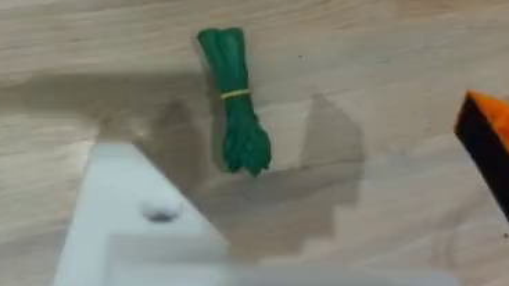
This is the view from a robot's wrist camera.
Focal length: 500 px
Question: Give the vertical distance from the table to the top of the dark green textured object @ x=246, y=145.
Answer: 2.9 centimeters

